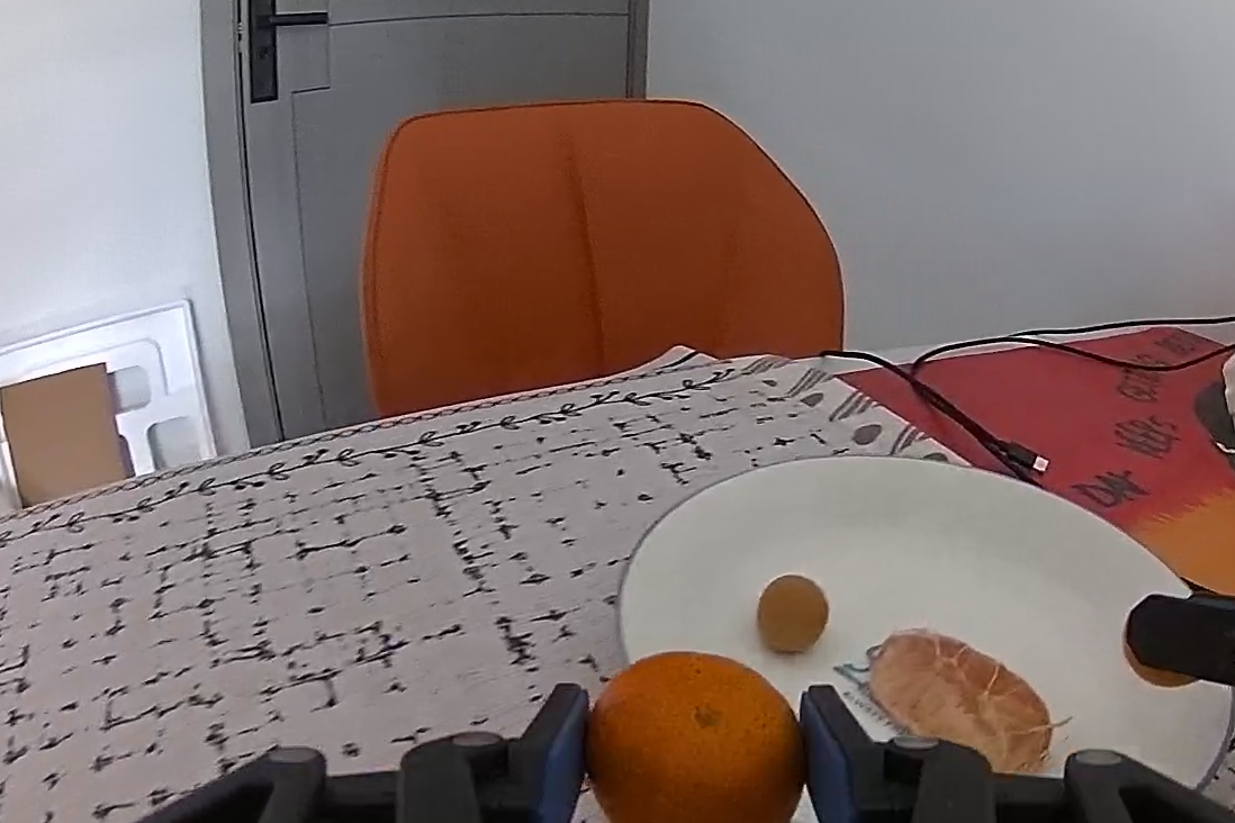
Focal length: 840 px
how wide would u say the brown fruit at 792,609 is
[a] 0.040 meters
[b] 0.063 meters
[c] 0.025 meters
c
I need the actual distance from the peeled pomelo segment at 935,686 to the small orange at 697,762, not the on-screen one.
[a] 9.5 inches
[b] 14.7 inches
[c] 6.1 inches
c
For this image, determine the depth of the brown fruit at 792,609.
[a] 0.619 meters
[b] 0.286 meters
b
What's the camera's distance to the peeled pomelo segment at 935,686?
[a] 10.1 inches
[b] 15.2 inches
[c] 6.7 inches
a
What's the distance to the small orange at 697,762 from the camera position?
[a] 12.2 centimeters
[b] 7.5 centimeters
a
